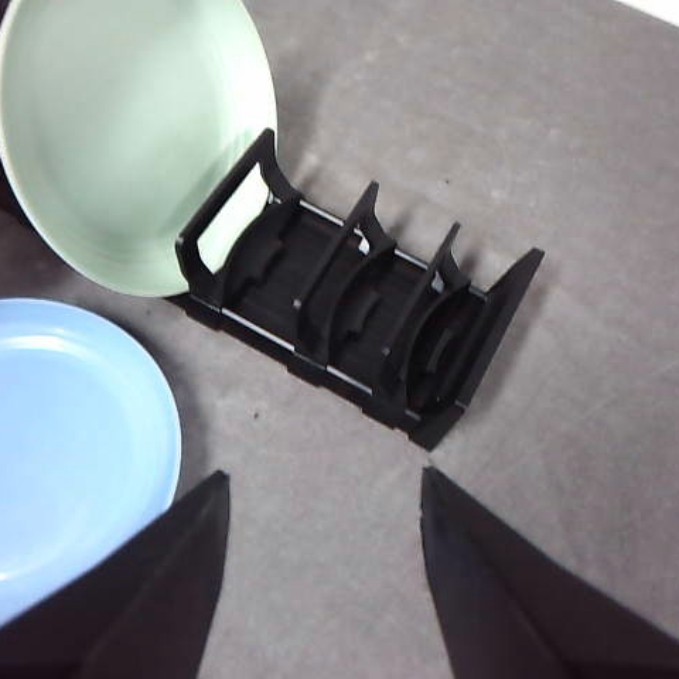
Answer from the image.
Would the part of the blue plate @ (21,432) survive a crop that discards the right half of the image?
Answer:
Yes
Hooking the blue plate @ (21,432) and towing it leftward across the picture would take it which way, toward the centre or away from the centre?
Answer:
Away from the centre
